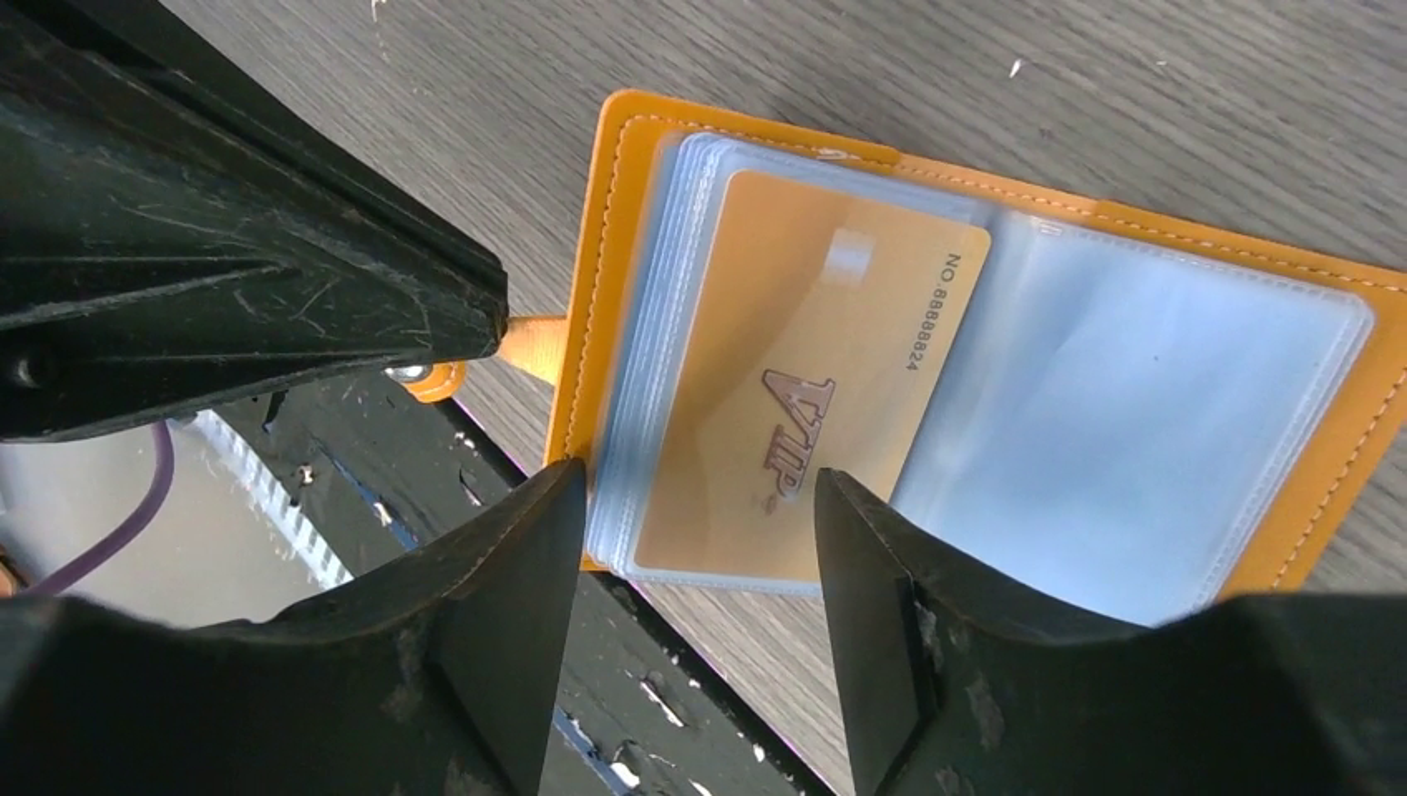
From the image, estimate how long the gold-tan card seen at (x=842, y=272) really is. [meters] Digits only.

0.083

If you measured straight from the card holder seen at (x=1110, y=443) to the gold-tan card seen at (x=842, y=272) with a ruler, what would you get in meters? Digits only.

0.061

